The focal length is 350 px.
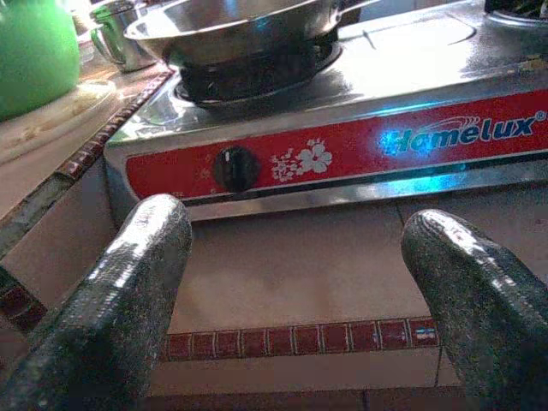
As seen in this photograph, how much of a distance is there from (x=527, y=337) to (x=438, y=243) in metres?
0.029

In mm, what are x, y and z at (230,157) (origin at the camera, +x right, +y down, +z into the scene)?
(-38, -39, 287)

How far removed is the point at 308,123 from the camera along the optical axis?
0.289 meters

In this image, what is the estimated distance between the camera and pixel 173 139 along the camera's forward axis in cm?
31.4

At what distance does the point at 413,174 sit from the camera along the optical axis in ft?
0.911

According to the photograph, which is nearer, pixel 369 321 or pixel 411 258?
pixel 411 258

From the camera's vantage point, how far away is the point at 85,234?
0.298 meters

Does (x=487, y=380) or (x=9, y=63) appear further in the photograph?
(x=9, y=63)

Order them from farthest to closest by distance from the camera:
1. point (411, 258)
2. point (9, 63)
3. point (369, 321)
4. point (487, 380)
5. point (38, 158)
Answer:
point (9, 63) > point (38, 158) > point (369, 321) > point (411, 258) > point (487, 380)

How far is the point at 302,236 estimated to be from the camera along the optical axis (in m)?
0.315

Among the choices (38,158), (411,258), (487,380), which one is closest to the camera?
(487,380)

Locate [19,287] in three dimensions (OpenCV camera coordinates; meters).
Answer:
(-0.176, 0.056, 0.235)

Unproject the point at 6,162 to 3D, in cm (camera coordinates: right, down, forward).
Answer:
(-27.0, -4.3, 34.4)

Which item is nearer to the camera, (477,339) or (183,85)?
(477,339)

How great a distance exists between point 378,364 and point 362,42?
1.193 ft

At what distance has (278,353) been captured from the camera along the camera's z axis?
0.796 feet

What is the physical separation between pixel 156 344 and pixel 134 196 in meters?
0.279

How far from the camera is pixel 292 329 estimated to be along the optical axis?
0.806ft

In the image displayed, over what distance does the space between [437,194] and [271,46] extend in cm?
20.0

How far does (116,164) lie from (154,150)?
42 mm

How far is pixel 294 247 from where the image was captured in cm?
30.6

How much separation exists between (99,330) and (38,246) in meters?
0.244

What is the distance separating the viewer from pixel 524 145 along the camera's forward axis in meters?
0.260
